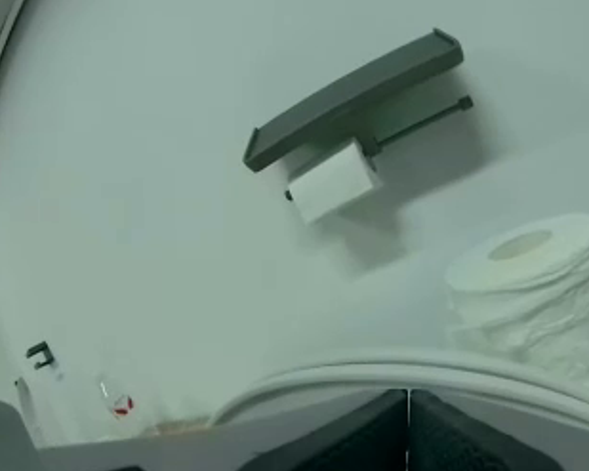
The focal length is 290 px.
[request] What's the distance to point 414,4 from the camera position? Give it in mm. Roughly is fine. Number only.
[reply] 318
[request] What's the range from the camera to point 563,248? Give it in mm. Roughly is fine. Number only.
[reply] 96
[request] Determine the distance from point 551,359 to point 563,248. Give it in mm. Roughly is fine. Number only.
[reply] 57
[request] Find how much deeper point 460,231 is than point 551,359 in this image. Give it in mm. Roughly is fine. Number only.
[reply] 252
